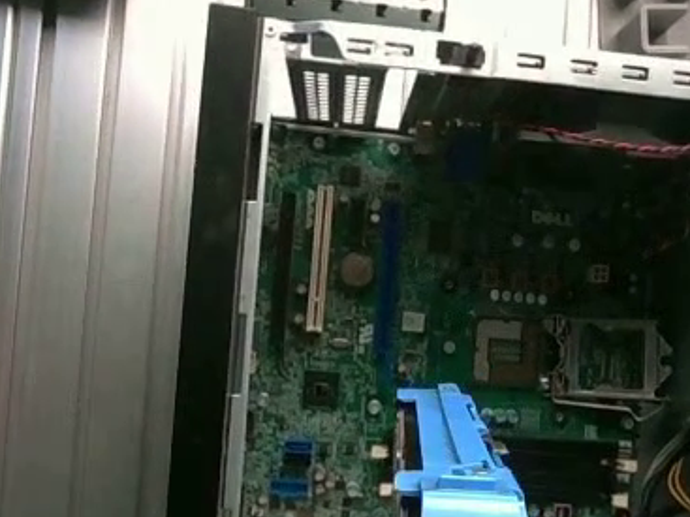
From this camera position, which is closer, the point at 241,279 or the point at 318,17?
the point at 241,279

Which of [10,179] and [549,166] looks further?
[10,179]

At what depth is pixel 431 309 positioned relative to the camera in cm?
44.6

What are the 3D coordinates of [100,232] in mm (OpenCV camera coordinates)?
(-147, -15, 464)

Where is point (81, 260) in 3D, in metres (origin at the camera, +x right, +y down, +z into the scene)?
(-0.158, 0.002, 0.463)

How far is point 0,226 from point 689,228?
40.7 centimetres

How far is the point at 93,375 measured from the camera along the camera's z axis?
45.8cm

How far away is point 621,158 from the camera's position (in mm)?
353

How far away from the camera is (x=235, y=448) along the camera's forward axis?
0.957 ft

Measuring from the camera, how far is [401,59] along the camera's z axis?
0.298m

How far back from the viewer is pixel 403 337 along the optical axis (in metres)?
0.444

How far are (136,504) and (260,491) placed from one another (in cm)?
7.9

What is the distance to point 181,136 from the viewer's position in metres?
0.469

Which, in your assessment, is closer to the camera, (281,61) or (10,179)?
(281,61)

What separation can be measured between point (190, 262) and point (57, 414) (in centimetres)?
22.2

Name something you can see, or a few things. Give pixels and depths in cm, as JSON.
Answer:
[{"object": "disk", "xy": [459, 501], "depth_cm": 12.8}]

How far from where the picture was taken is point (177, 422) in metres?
0.285

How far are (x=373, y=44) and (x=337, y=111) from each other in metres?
0.125
